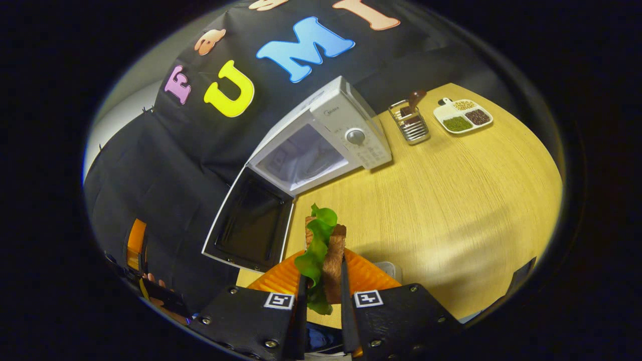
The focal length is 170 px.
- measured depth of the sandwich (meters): 0.118
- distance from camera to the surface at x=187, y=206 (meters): 0.996
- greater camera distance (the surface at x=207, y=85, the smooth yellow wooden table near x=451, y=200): surface at x=207, y=85
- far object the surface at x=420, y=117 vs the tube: not in view
